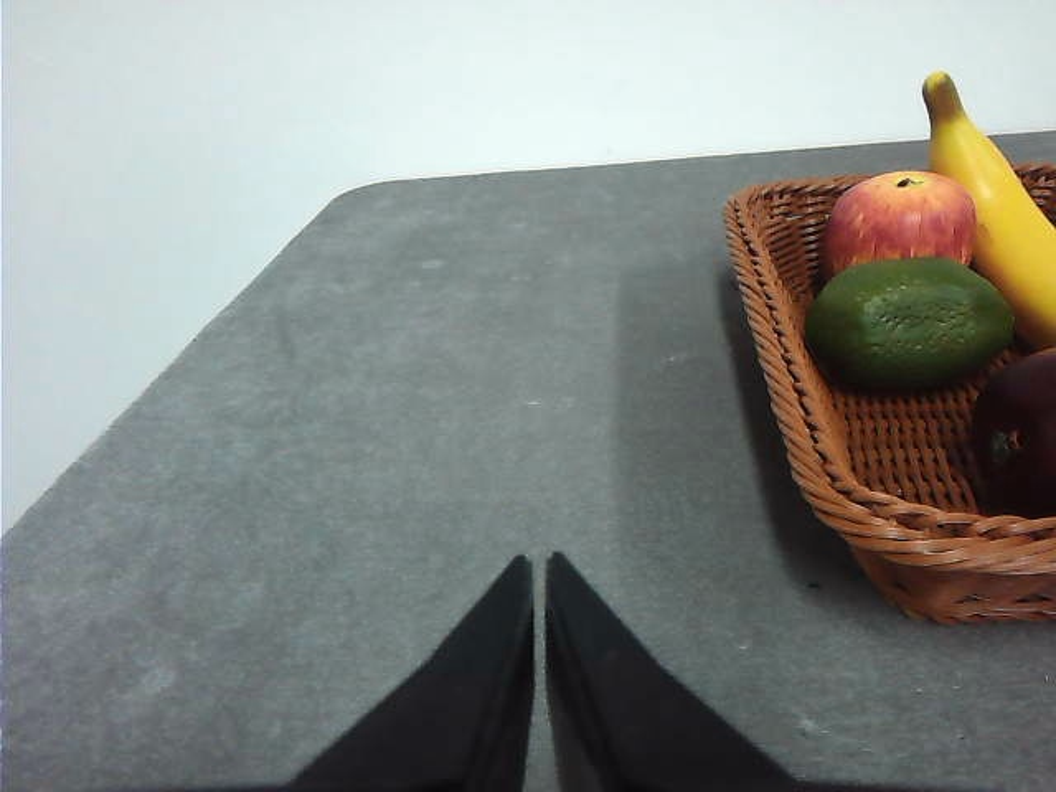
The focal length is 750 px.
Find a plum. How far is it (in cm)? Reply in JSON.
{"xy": [1020, 433], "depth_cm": 26.8}
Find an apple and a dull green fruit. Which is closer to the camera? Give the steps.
Apple: pixel (900, 218), depth ≈ 36.9 cm
Dull green fruit: pixel (908, 322), depth ≈ 32.8 cm
Comparison: 32.8 < 36.9
Closer to the camera: dull green fruit
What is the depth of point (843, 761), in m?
0.22
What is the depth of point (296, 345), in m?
0.51
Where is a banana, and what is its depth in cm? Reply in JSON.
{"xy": [990, 198], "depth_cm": 36.9}
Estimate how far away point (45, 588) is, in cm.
33.0
